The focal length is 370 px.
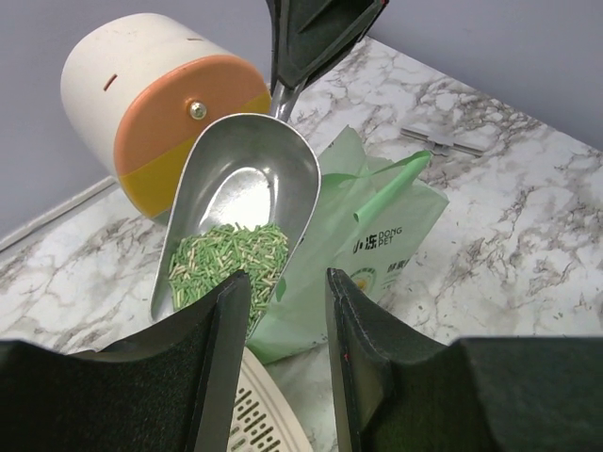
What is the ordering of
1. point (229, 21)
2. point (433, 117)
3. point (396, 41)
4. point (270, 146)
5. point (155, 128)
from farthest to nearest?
point (396, 41) > point (433, 117) > point (229, 21) > point (155, 128) > point (270, 146)

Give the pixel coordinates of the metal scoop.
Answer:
[245,179]

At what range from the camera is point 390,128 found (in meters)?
0.69

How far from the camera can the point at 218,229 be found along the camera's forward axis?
232 millimetres

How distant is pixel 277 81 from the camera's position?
0.805 feet

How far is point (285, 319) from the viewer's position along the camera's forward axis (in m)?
0.37

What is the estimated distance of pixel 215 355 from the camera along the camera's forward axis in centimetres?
8.8

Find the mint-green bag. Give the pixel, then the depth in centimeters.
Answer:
[377, 245], 33.1 centimeters

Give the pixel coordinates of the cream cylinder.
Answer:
[151, 104]

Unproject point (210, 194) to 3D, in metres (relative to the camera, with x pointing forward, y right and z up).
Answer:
(0.237, -0.061, 0.023)

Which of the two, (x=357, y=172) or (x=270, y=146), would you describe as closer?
(x=270, y=146)

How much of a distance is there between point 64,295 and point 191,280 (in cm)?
44.1

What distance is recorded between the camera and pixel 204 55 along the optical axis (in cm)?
41.3

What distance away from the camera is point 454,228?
1.852ft

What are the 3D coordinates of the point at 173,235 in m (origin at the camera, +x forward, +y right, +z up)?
(0.218, -0.078, -0.003)

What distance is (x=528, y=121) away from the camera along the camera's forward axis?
682 millimetres

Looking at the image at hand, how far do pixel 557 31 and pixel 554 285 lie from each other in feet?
1.43

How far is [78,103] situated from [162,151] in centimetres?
12.6

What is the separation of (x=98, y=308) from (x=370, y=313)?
0.54m
